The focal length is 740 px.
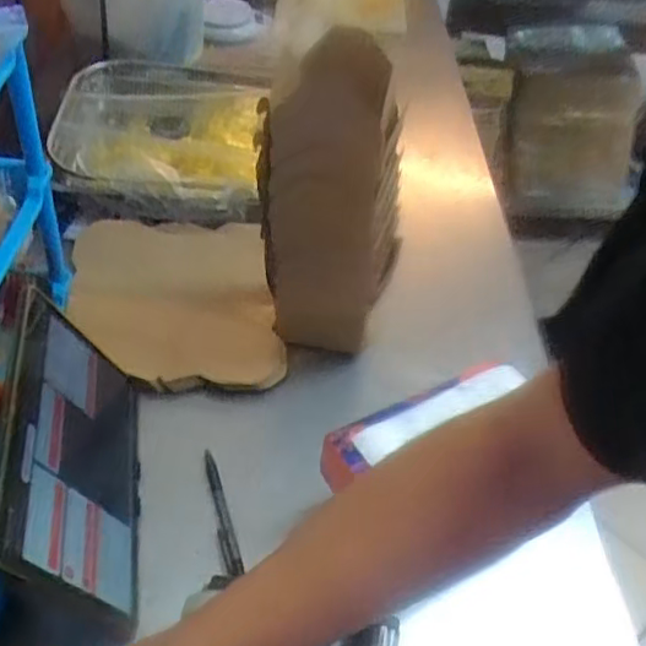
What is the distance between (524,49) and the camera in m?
2.195

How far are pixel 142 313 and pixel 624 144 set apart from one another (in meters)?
1.911

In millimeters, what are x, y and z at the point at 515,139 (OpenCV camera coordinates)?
(531, -507, 2007)

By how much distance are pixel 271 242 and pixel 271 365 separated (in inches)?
5.45

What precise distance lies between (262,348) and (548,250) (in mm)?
1778

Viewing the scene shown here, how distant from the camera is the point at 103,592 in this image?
1.844 ft

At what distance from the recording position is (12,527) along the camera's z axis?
502mm

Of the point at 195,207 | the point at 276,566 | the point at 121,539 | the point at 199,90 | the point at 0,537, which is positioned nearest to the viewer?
the point at 276,566

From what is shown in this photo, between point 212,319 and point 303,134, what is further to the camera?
point 212,319

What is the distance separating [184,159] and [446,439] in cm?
65.8

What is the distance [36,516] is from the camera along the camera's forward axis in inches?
20.95

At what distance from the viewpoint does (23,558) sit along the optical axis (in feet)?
1.655

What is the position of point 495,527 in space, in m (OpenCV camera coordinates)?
(0.093, 0.110, 0.395)

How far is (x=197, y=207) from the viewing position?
901 mm

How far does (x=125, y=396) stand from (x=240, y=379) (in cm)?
12.3

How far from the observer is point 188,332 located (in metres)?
0.810

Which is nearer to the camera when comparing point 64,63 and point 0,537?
point 0,537

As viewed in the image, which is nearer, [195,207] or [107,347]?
[107,347]

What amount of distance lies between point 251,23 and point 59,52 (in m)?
0.409

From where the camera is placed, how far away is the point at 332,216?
724mm

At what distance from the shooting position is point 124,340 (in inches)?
30.55

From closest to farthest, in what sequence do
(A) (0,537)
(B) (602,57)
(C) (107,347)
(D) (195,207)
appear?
(A) (0,537) → (C) (107,347) → (D) (195,207) → (B) (602,57)

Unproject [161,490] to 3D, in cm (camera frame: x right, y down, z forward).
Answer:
(-14.8, 15.4, 67.9)
